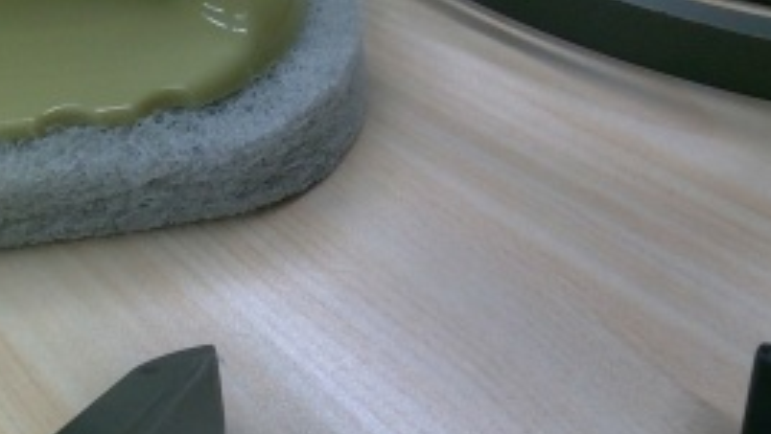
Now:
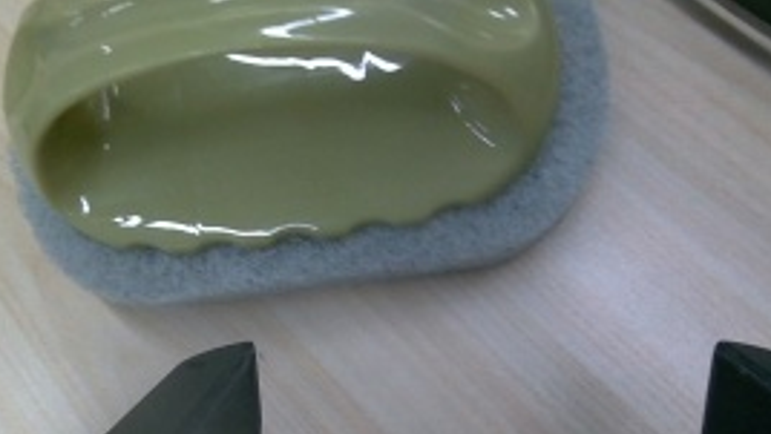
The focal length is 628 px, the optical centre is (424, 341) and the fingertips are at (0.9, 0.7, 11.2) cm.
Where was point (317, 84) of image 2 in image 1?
out of view
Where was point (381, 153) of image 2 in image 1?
[85, 35]
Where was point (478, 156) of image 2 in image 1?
[205, 39]
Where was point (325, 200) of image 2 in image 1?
[9, 92]
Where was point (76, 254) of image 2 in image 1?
out of view
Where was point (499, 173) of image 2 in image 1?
[227, 60]
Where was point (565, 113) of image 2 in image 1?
[310, 16]
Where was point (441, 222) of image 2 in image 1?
[155, 120]
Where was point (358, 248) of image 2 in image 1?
[47, 149]
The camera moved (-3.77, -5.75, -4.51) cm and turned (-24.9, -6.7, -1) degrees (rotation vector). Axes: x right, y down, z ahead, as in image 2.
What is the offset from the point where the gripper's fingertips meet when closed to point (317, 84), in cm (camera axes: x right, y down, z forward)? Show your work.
Match in image 1: out of view, so can't triangulate
Estimated depth ≈ 12.0 cm
Right of the camera = (x − centre x) × depth / focal length = (317 − 424) × 12.0 / 628 = -2.0 cm
Down from the camera = (y − centre y) × depth / focal length = (84 − 341) × 12.0 / 628 = -4.9 cm
From the fingertips = (right, down, depth) − fingertips = (-2.0, -4.9, 12.0) − (0.9, 0.7, 11.2) = (-2.9, -5.6, 0.8) cm
If I closed now, would that point be between the fingertips? no
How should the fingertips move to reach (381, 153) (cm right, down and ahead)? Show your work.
Match in image 1: (85, 35)
Lens distortion: small
Corrected for the turn = (85, 35) rotated by (24.9, 6.7, 1) degrees = (72, -395)
Shift in y = -395 − 153 = -548 px
Pixels from centre = -395 − 341 = -736 px
Depth = (focal length × move down − pixels from centre × move ahead) / shift = (628 × (-5.75) − (-736) × (-4.51)) / (-548) = (-3611 − 3319.36) / (-548) = -6930.36 / (-548) = 12.6 cm
Right of the camera = (x − centre x) × depth / focal length = (381 − 424) × 12.6 / 628 = -0.9 cm
Down from the camera = (y − centre y) × depth / focal length = (153 − 341) × 12.6 / 628 = -3.8 cm
From the fingertips = (right, down, depth) − fingertips = (-0.9, -3.8, 12.6) − (0.9, 0.7, 11.2) = (-1.8, -4.5, 1.4) cm
If I closed now, would that point be between the fingertips? no
